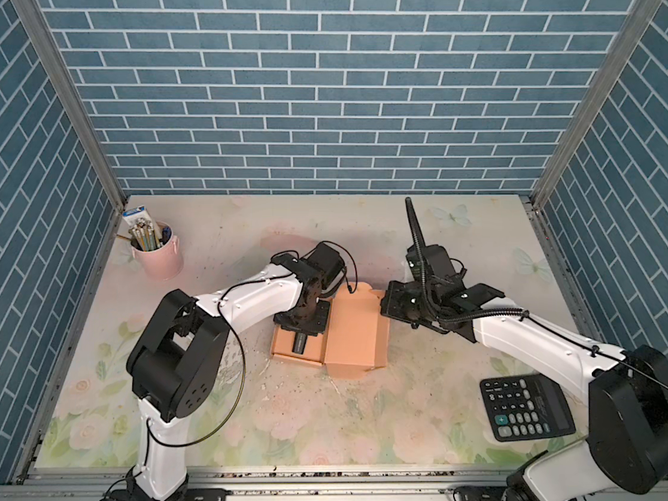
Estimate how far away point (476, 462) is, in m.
0.811
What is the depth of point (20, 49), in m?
0.867
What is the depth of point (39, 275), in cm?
91.7
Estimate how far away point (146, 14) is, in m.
0.883
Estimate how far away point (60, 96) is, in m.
0.990
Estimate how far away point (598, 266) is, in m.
1.026
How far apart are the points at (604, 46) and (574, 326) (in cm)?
61.3
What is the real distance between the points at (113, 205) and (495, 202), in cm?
108.3
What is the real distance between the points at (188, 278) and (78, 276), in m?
0.268
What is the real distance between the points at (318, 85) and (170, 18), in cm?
33.6
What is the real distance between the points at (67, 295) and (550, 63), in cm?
121.4
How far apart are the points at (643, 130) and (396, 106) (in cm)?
50.2
